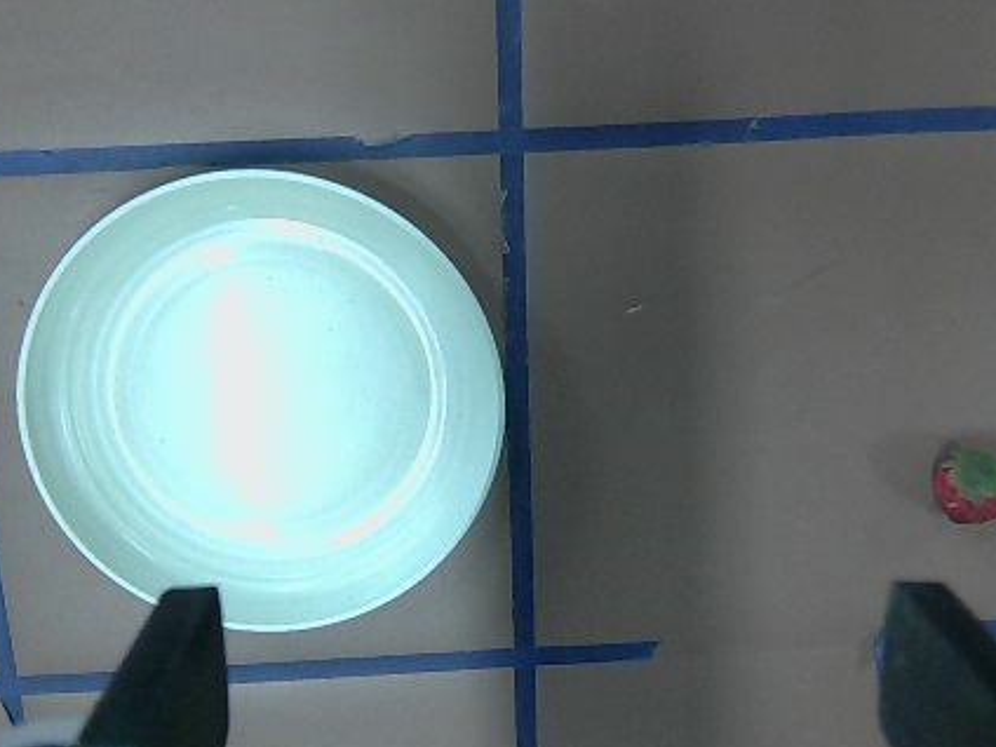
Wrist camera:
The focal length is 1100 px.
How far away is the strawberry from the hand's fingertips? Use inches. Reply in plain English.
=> The fingertips are 14.9 in from the strawberry.
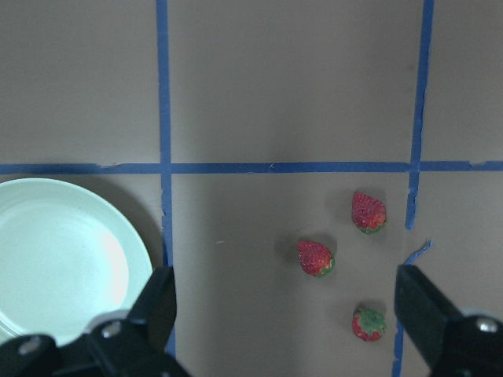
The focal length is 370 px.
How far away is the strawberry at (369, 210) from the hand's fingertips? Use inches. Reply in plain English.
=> The fingertips are 7.8 in from the strawberry at (369, 210).
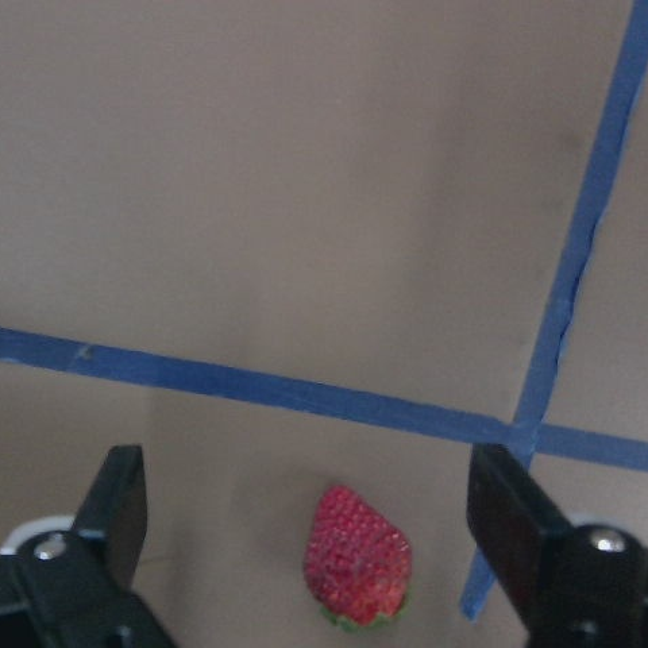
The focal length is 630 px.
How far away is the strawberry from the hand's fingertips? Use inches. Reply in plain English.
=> The fingertips are 1.4 in from the strawberry.
